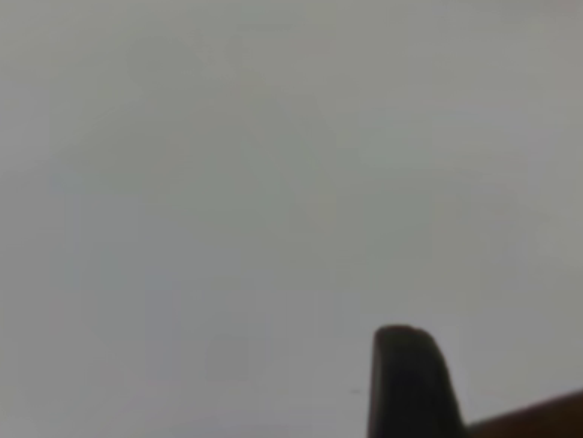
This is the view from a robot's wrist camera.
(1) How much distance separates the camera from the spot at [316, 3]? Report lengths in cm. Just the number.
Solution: 63.7
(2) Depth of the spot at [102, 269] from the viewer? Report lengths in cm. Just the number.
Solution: 57.1
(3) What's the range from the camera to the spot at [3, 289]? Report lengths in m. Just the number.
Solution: 0.567
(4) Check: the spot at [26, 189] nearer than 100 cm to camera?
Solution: Yes.
